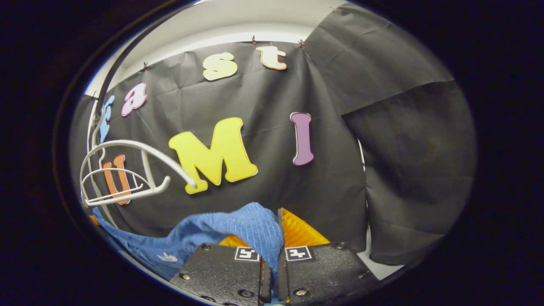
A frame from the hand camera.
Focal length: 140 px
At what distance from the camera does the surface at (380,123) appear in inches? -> 19.5 in
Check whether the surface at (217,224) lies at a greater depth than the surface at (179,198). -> no
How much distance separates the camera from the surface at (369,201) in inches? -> 28.0 in
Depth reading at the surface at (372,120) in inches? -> 20.9 in
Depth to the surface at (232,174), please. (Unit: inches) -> 23.4 in
